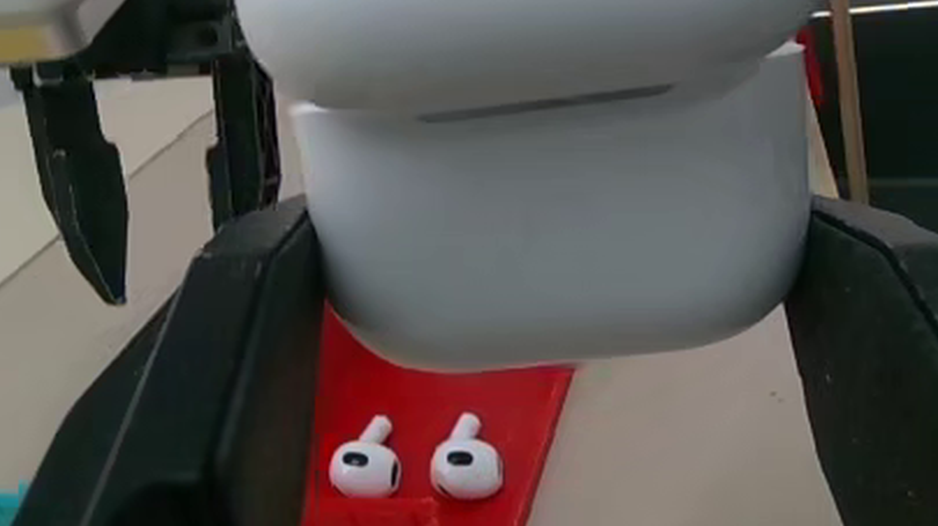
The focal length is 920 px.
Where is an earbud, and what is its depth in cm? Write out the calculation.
Position in the image: (466, 464)
Endpoints: (434, 456), (499, 456)
Apparent span = 499 − 434 = 65 px
Actual span ≈ 1.6 cm
Depth = focal length × actual span ÷ apparent span = 920 × 1.6 ÷ 65 = 22.6 cm
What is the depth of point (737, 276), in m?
0.086
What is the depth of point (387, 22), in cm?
7.2
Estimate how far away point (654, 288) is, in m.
0.087
